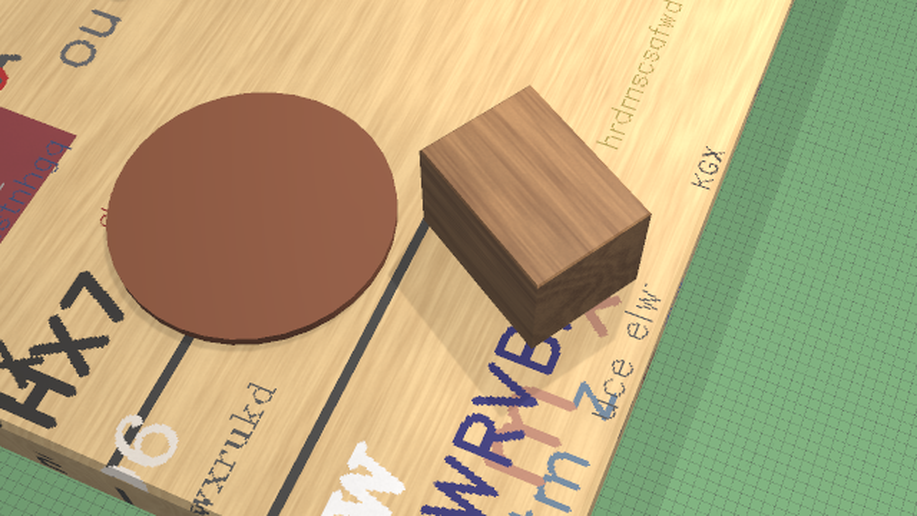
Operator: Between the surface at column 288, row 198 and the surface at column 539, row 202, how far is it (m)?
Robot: 0.091m
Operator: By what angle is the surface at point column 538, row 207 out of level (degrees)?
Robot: 0 deg
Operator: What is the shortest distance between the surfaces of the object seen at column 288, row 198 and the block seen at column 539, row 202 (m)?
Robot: 0.009m
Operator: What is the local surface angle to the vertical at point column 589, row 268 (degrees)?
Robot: 0 deg
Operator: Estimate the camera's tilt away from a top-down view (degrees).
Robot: 30 deg
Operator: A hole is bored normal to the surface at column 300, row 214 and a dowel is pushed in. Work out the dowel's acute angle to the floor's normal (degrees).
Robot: 0 deg
